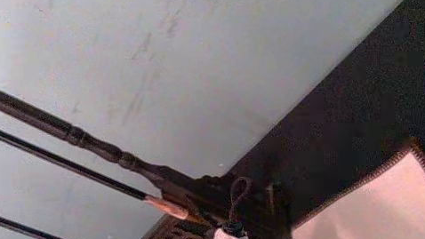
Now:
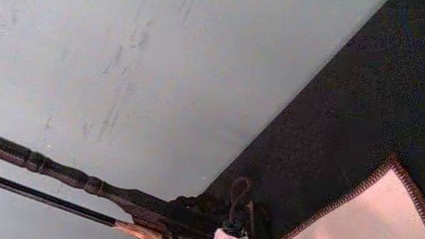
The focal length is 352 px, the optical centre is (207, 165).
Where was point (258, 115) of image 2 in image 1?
[278, 103]
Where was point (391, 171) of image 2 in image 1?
[410, 153]
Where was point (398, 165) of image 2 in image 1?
[417, 148]
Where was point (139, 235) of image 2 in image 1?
[167, 209]
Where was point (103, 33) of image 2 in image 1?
[134, 19]
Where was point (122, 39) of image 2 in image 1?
[151, 26]
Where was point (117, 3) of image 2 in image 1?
out of view
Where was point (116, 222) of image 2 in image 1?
[146, 196]
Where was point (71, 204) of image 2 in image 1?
[106, 178]
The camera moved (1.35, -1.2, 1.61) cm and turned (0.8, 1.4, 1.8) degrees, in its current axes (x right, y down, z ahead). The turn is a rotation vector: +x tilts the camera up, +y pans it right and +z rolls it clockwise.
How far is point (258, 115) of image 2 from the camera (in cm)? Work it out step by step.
Match in image 1: (278, 103)
Lens distortion: small
Without the rotation = (278, 103) rotated by (-0.8, -1.4, -1.8) degrees = (267, 106)
Disparity in x = 267 - 258 = 9 px, too small to triangulate
Estimated depth ≈ 40.4 cm
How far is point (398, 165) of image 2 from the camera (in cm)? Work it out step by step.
Match in image 1: (417, 148)
Lens distortion: small
Without the rotation = (417, 148) rotated by (-0.8, -1.4, -1.8) degrees = (405, 147)
Disparity in y = 147 - 165 = -18 px
Pixels from centre = 147 - 165 = -18 px
Depth = (focal length × move down - pixels from centre × move ahead) / disparity = (352 × (-1.2) - (-18) × 1.61) / (-18) = (-422.4 - (-28.98)) / (-18) = -393.42 / (-18) = 21.9 cm
